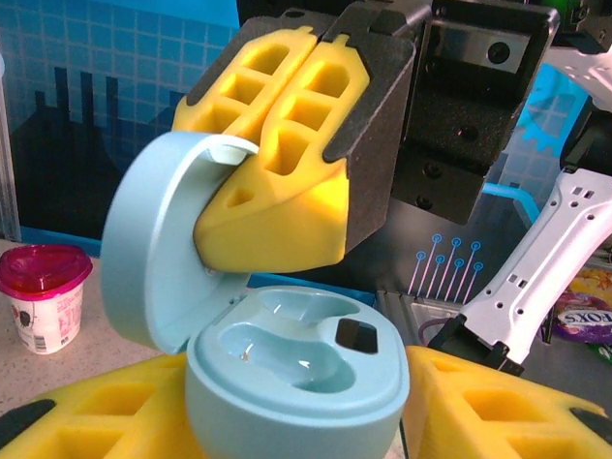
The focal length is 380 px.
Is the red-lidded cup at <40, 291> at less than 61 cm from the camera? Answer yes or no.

Yes.

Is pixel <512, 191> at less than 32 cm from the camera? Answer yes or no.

No.

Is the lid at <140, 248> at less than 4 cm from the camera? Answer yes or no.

No.

